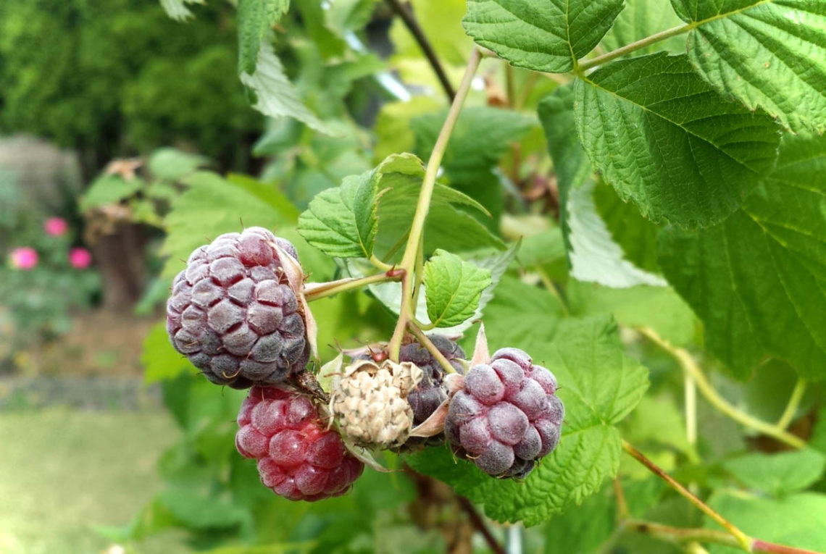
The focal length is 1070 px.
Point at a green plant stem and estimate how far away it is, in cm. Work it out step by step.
Pixel: (424, 206)
Opposite edges: (390, 357), (474, 47)
Apparent size = √((474 - 390)² + (357 - 47)²) = 321 px
Physical size ≈ 4.4 cm
Distance from the camera = focal length × physical size / apparent size = 1070 × 4.4 / 321 = 14.7 cm
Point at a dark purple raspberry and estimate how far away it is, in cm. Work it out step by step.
Pixel: (239, 311)
Opposite edges: (222, 235), (253, 384)
Apparent size = √((253 - 222)² + (384 - 235)²) = 152 px
Physical size ≈ 2.1 cm
Distance from the camera = focal length × physical size / apparent size = 1070 × 2.1 / 152 = 14.8 cm
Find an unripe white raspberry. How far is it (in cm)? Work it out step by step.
Pixel: (375, 401)
Opposite edges: (359, 443), (390, 361)
Apparent size = √((390 - 359)² + (443 - 361)²) = 88 px
Physical size ≈ 1.1 cm
Distance from the camera = focal length × physical size / apparent size = 1070 × 1.1 / 88 = 13.4 cm
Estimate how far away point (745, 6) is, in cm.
15.4
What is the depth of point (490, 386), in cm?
13.8
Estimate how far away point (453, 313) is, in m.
0.145
